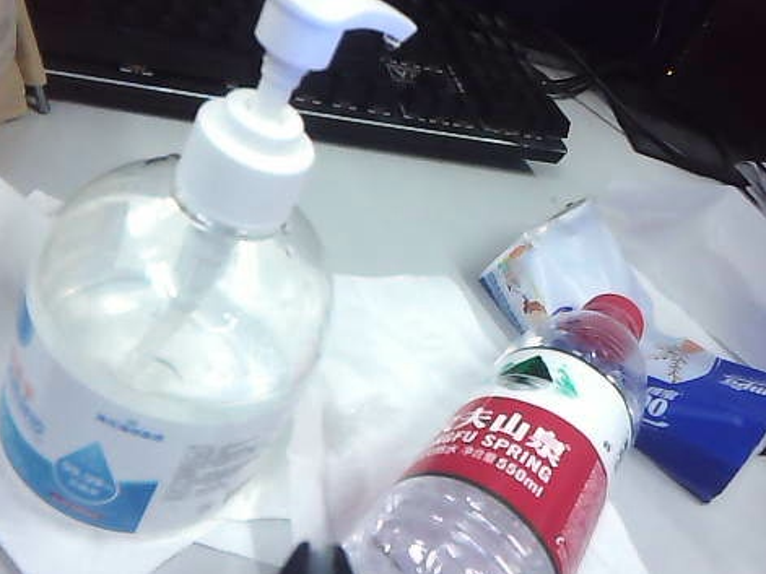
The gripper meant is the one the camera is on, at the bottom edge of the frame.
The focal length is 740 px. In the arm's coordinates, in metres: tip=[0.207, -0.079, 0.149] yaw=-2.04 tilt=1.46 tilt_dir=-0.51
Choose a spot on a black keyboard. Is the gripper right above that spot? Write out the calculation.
Black keyboard: pixel (143, 15)
Going straight down, the gripper lands: below the image
Offset right in the image ≈ -0.102 m
Offset up in the image ≈ 0.329 m
Image right, in the arm's axes = (cos(yaw), sin(yaw)) = (cos(-2.04), sin(-2.04)) = (-0.452, -0.892)
Image up, in the arm's axes = (-sin(yaw), cos(yaw)) = (0.892, -0.452)
Move = offset right × image right + offset up × image up = -0.102 × (-0.452, -0.892) + 0.329 × (0.892, -0.452) = (0.340, -0.058) m
New position = tip + move = (0.207, -0.079) + (0.340, -0.058) = (0.547, -0.137) m
Length of the move = √(0.340² + (-0.058)²) = 0.345 m
Lined up (within 0.02 m)? 0.345 ≥ 0.02, so no
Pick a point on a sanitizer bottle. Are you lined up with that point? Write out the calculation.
Sanitizer bottle: pixel (173, 319)
Going straight down, the gripper lands: below the image
Offset right in the image ≈ -0.030 m
Offset up in the image ≈ 0.084 m
Image right, in the arm's axes = (cos(yaw), sin(yaw)) = (cos(-2.04), sin(-2.04)) = (-0.452, -0.892)
Image up, in the arm's axes = (-sin(yaw), cos(yaw)) = (0.892, -0.452)
Move = offset right × image right + offset up × image up = -0.030 × (-0.452, -0.892) + 0.084 × (0.892, -0.452) = (0.088, -0.011) m
New position = tip + move = (0.207, -0.079) + (0.088, -0.011) = (0.295, -0.090) m
Length of the move = √(0.088² + (-0.011)²) = 0.089 m
Lined up (within 0.02 m)? 0.089 ≥ 0.02, so no
